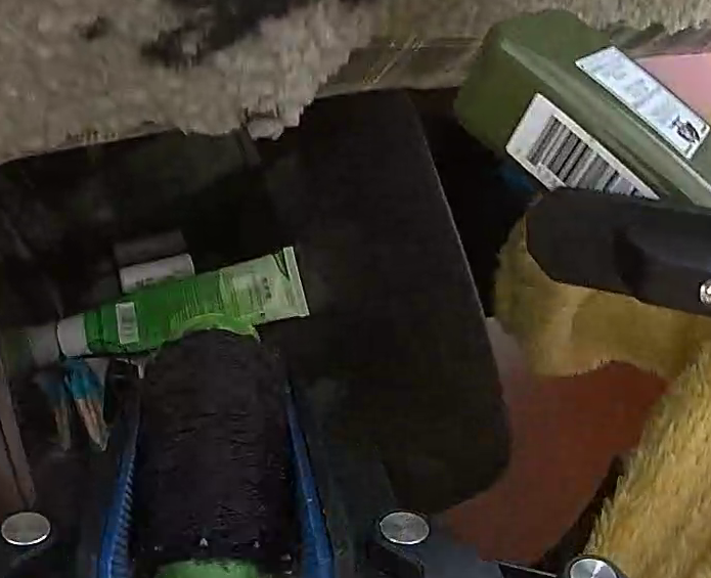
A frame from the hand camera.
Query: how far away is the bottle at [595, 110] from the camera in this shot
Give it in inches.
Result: Maybe 4 in.
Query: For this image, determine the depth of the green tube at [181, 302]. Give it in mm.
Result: 392 mm or so.
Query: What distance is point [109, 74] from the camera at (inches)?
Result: 6 in or so.
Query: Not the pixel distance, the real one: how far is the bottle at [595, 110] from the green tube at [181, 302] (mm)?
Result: Looks like 327 mm.
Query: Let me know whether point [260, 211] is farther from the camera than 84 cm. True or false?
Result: false
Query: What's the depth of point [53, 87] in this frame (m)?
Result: Roughly 0.14 m.
